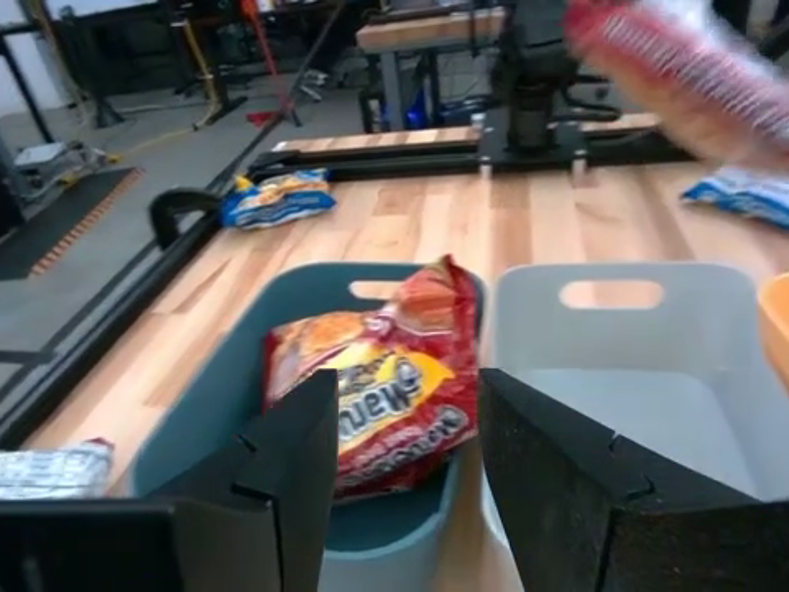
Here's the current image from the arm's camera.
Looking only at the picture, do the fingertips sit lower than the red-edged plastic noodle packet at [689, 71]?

yes

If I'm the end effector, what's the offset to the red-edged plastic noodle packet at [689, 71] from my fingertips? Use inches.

right 6.1 / up 2.9 / forward 7.5

